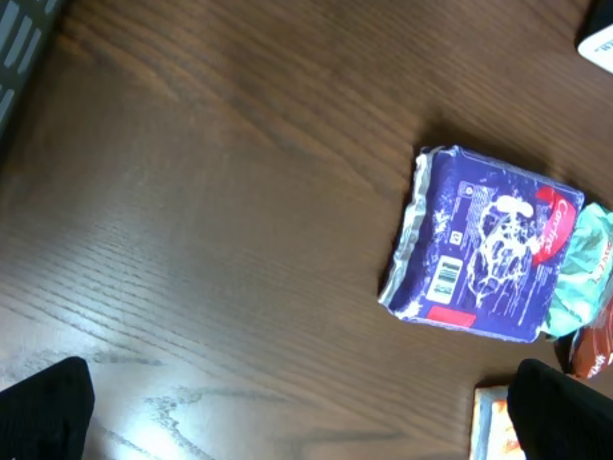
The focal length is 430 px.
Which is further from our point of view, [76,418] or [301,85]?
[301,85]

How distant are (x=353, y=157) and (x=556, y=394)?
0.27 m

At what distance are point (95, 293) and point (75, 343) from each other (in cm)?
4.0

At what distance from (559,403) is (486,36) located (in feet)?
1.14

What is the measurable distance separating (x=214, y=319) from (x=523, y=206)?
23.9cm

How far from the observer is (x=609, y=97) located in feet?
1.27

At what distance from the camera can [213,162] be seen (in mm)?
312

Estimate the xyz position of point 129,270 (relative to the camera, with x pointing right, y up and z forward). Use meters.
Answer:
(-0.127, -0.029, 0.307)

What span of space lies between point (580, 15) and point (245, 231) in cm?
33.8

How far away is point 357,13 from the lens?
1.062 feet

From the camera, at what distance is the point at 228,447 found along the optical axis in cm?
34.2

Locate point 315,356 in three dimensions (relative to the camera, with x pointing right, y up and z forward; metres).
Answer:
(0.007, -0.103, 0.351)

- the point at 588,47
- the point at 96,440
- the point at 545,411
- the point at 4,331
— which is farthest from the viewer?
the point at 588,47

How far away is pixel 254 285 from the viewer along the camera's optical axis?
0.33 m

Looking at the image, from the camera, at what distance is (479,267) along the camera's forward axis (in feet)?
1.01

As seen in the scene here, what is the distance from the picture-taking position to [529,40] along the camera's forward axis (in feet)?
1.18

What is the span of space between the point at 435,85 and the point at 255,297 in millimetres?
219

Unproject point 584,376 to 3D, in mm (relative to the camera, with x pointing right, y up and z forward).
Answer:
(243, -129, 378)

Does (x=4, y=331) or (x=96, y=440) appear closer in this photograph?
(x=4, y=331)

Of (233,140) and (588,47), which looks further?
(588,47)

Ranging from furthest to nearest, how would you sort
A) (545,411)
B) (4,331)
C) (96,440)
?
(96,440)
(4,331)
(545,411)

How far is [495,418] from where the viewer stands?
14.63 inches

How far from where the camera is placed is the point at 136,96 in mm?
294
